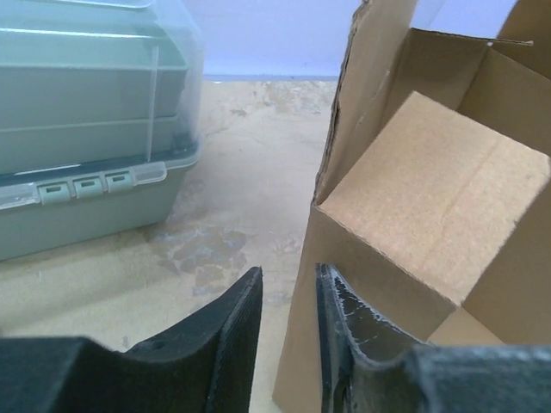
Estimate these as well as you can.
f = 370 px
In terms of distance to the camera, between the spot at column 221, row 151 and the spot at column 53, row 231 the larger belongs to the spot at column 221, row 151.
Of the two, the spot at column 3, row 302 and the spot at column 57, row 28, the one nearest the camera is the spot at column 57, row 28.
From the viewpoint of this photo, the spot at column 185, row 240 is 39.4 centimeters away.
